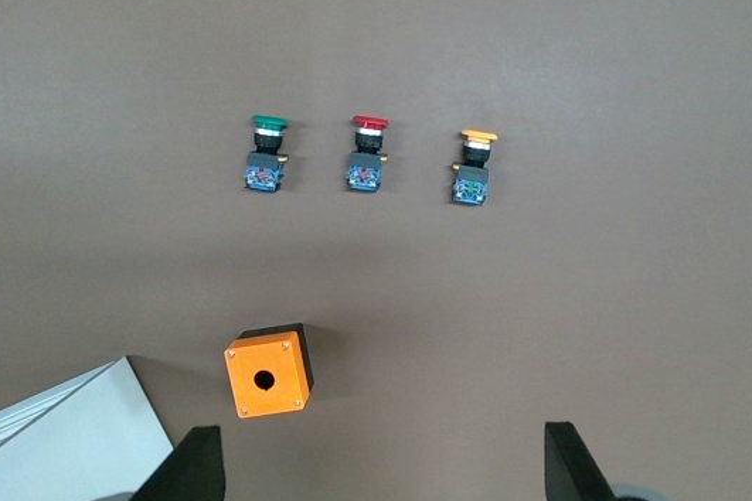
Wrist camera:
Compared with the jaws, the orange box @ (x=269, y=372) is off to the left.
Depth-wise, along the approach, the orange box @ (x=269, y=372) lies in front of the fingers by 404 mm.
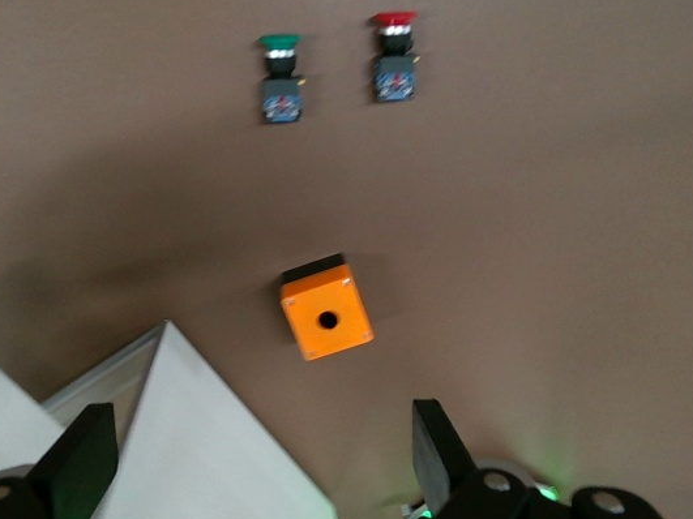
Compared with the jaws, the orange box @ (x=323, y=305) is off to the right.
Depth-wise, along the approach, the orange box @ (x=323, y=305) lies in front of the fingers by 333 mm.
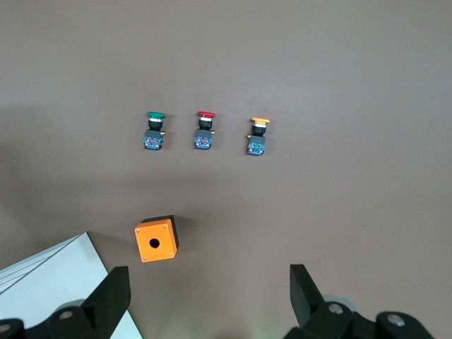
Compared with the jaws, the orange box @ (x=156, y=233) is off to the left.
Depth-wise, along the approach, the orange box @ (x=156, y=233) lies in front of the fingers by 399 mm.
